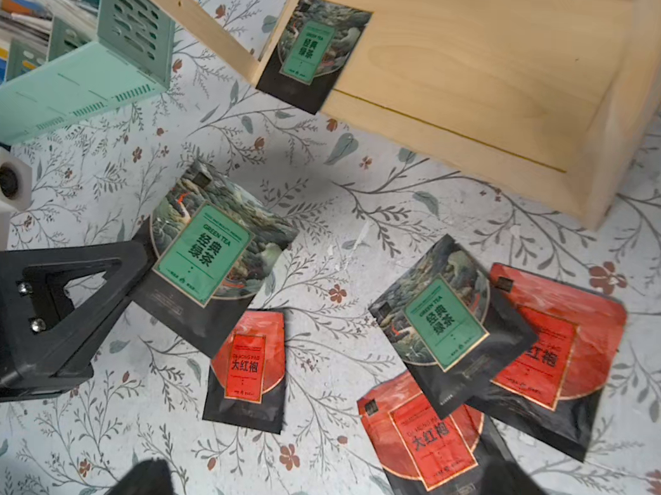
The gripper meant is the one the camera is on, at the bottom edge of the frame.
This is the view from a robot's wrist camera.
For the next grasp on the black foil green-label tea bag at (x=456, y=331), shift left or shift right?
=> right
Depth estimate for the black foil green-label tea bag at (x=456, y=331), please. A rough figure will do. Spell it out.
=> twenty-eight centimetres
